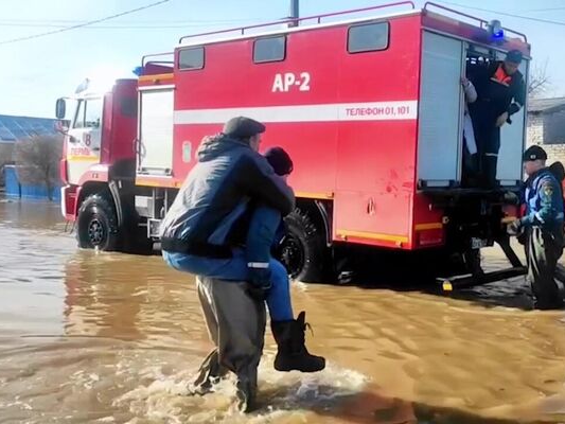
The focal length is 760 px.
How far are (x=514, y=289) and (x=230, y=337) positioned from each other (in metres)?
6.06

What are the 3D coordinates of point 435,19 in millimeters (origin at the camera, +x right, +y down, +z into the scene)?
(1676, -2113, 8391)

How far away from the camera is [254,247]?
453 centimetres

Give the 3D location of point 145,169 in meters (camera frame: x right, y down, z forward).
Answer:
(-2.17, -0.68, 12.11)

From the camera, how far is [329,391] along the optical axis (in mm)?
5150

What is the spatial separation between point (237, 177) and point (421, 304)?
15.3 ft

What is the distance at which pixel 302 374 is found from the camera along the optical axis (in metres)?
5.45

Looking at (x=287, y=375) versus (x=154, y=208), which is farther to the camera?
(x=154, y=208)

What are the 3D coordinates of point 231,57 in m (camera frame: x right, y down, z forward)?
(-0.68, -2.06, 10.22)

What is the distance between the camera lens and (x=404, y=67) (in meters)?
8.37

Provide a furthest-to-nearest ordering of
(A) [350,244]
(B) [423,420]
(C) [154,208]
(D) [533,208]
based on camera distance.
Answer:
(C) [154,208], (A) [350,244], (D) [533,208], (B) [423,420]

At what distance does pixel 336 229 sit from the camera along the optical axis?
359 inches

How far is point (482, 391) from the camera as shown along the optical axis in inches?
209

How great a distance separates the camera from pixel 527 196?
8.27 meters

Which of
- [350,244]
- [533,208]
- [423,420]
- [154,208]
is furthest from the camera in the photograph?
[154,208]

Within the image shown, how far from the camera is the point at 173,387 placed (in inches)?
201

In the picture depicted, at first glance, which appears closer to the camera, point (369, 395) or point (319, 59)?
point (369, 395)

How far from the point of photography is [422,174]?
849 cm

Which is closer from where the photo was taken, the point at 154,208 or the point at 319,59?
the point at 319,59

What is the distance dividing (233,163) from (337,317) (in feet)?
12.0

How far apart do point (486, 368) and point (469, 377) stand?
1.11 feet

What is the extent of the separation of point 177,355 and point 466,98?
482 centimetres

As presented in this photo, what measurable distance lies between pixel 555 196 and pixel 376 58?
2.47 m
